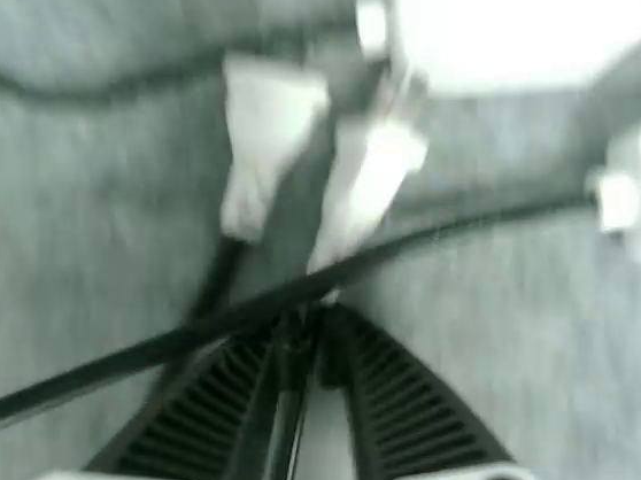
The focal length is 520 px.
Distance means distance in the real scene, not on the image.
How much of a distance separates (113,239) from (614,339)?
11.2cm

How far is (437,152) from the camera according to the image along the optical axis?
11.5 centimetres

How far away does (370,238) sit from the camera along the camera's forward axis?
11.5cm

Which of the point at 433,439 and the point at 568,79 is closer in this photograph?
the point at 433,439

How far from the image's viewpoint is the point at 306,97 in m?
0.107

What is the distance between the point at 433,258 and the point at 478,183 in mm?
19

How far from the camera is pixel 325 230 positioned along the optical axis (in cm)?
11.4

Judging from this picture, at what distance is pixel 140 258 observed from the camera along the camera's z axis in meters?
0.120

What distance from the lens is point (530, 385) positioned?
0.110 m

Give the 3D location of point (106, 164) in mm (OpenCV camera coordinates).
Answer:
(-49, -17, 122)

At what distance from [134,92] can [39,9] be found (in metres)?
0.032

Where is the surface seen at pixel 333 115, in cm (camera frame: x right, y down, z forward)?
(0.3, -2.8, 11.7)

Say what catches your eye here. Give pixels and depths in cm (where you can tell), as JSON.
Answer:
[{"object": "large outlet socket", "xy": [512, 21], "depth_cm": 9.9}, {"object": "white held plug", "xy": [365, 176], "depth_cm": 10.8}, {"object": "black cord", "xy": [134, 354]}]

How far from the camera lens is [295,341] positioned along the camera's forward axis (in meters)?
0.110

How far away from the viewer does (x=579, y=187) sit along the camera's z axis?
4.38 inches

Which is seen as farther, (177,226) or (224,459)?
(177,226)
